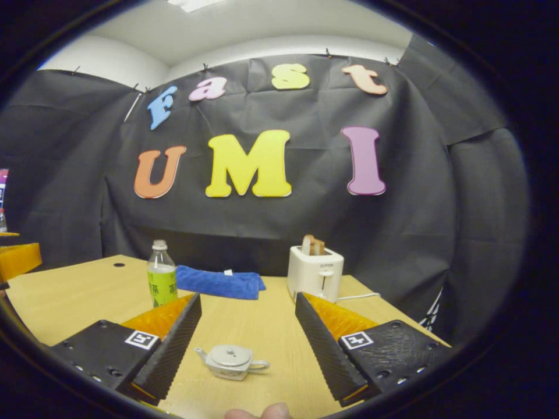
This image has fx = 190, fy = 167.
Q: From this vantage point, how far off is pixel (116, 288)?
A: 38 centimeters
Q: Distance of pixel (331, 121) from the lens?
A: 78 centimeters
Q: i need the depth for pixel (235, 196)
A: 80 centimeters
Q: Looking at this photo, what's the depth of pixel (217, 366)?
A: 14 centimeters
